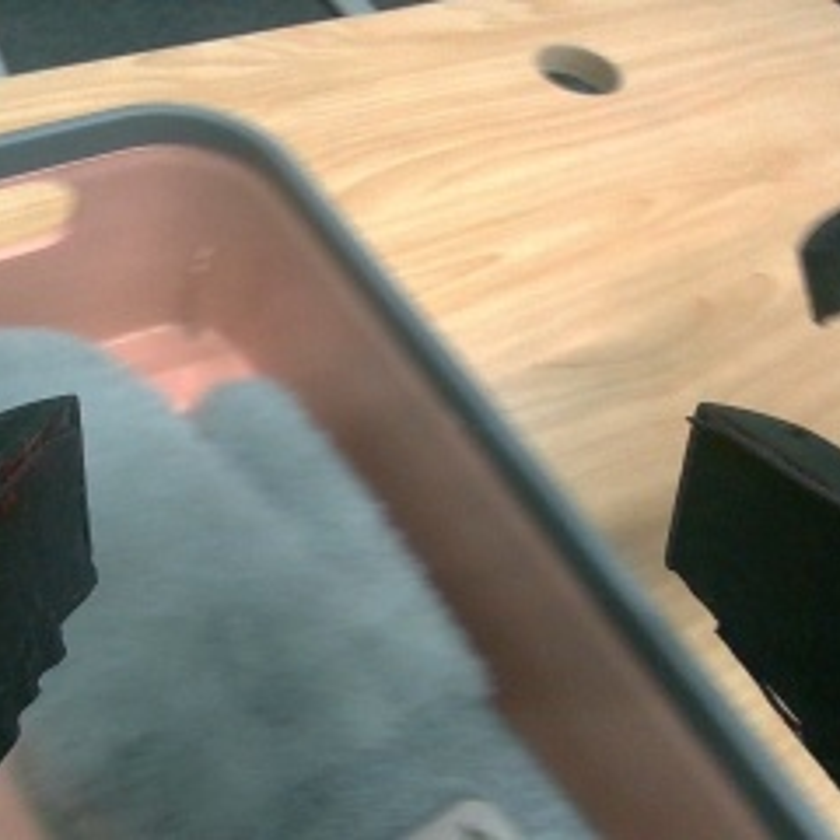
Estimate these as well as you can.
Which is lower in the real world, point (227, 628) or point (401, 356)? Point (227, 628).
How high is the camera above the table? 226 mm.
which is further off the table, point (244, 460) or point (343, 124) Point (244, 460).
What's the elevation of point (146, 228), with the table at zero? 49 mm.
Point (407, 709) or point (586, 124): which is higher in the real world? Point (407, 709).
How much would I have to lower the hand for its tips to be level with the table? 129 mm.
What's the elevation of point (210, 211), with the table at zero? 58 mm.
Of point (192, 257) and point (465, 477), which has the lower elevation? Point (192, 257).
